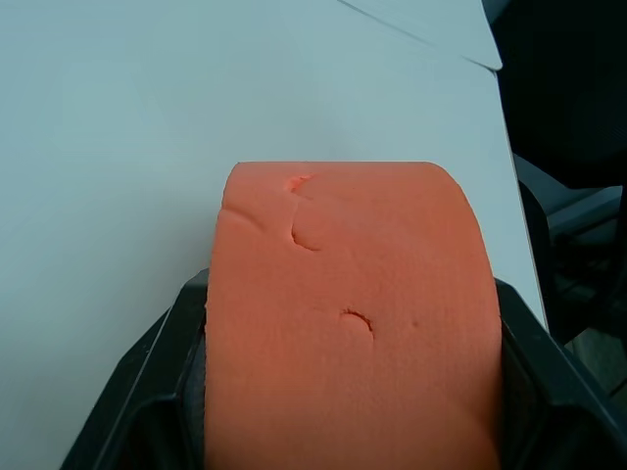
Input: Along the viewing direction, how far away is the point at x=340, y=250? Answer in centimeters. Roughly is fine.
Output: 7 cm.
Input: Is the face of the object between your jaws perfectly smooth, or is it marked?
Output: It's marked with a few small curved nicks and dents.
Input: Looking at this photo, what's the depth of the orange foam block at x=352, y=294? Answer in centimeters. Roughly is fine.
Output: 6 cm.
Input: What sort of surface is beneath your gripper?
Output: It's a plain, pale surface that looks like a tabletop, with a seam near the top of the view.
Input: The point at x=392, y=355 is how far from the camera? Answer in centimeters. Roughly is fine.
Output: 6 cm.
Input: how far apart the point at x=340, y=250 and the point at x=474, y=348
Answer in centimeters. Roughly is fine.
Output: 3 cm.
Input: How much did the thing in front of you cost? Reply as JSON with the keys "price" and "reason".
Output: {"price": null, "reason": "The photo doesn't show what it cost."}
